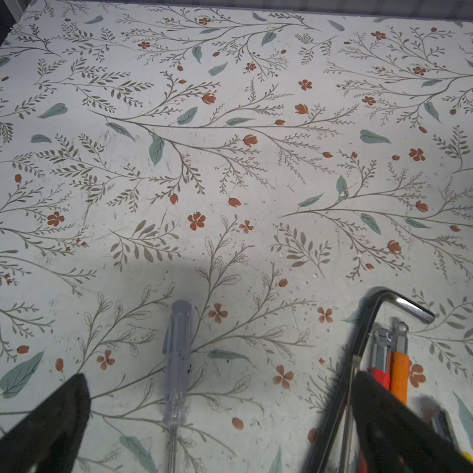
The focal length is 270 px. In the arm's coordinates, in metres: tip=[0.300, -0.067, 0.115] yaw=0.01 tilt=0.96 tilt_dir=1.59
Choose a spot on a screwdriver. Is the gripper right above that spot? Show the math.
Screwdriver: at (180, 321)
Spot straight below the gripper: (218, 389)
Error right in the picture ≈ -0.027 m
Error up in the picture ≈ 0.040 m
Picture right, in the arm's axes = (cos(yaw), sin(yaw)) = (cos(0.01), sin(0.01)) = (1.000, 0.010)
Picture up, in the arm's axes = (-sin(yaw), cos(yaw)) = (-0.010, 1.000)
Move = error right · picture right + error up · picture up = -0.027 · (1.000, 0.010) + 0.040 · (-0.010, 1.000) = (-0.027, 0.040) m
New position = tip + move = (0.300, -0.067) + (-0.027, 0.040) = (0.273, -0.027) m
Distance to move = √((-0.027)² + 0.040²) = 0.048 m
Lined up (within 0.02 m)? 0.048 ≥ 0.02, so no
